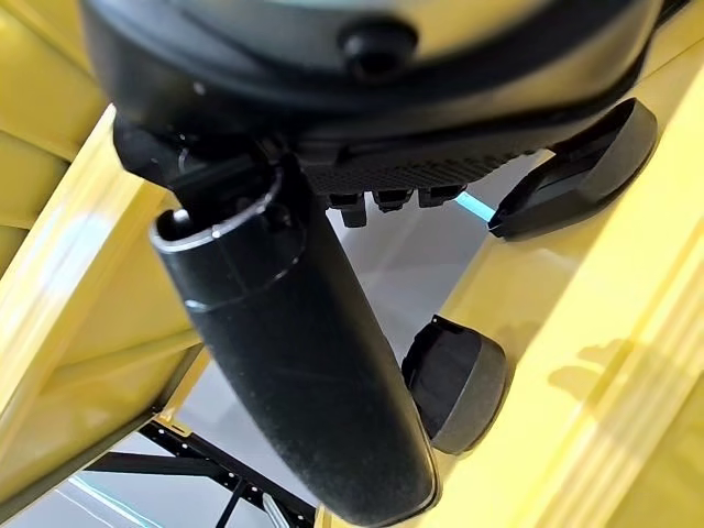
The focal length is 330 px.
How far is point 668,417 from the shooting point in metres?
0.227

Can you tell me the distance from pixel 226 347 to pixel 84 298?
24.6 cm

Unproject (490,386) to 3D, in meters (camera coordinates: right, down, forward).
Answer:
(0.140, 0.112, 0.329)

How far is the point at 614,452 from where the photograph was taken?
227 mm

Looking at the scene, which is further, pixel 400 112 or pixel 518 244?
pixel 518 244

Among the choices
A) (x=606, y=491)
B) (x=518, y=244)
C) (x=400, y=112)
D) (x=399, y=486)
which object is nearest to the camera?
(x=400, y=112)

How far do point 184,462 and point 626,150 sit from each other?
91.1cm

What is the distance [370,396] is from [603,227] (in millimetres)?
393

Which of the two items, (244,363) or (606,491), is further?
(606,491)

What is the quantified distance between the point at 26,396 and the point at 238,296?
294 mm

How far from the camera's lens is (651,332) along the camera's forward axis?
233mm

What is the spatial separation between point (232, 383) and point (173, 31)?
2.27 inches

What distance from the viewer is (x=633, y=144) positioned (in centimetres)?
34.2

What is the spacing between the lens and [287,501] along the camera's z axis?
27.69 inches

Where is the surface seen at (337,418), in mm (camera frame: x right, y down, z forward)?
(-2, 28, 65)

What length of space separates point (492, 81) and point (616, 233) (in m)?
0.367

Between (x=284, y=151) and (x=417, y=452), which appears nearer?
(x=284, y=151)

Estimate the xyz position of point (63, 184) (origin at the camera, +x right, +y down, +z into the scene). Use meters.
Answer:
(-0.205, -0.063, 0.241)

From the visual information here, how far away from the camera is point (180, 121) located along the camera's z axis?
0.170 feet

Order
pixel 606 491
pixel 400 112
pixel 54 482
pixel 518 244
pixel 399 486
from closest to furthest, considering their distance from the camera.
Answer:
pixel 400 112, pixel 399 486, pixel 606 491, pixel 54 482, pixel 518 244

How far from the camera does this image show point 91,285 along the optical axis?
0.242 meters

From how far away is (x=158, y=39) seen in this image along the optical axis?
0.137 ft

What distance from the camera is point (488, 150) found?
6.1cm
